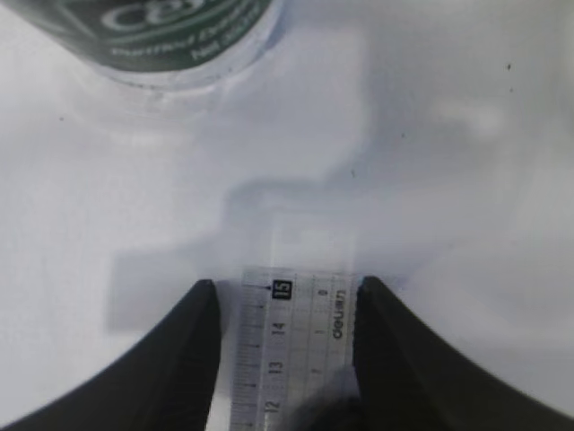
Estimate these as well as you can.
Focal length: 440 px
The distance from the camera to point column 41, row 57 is 12.4 centimetres.
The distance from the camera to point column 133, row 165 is 12.5 centimetres.
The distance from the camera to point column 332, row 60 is 12.6 centimetres.
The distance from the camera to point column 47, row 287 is 12.4 centimetres.
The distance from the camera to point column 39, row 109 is 12.4 centimetres.
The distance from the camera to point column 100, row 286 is 12.5 centimetres.
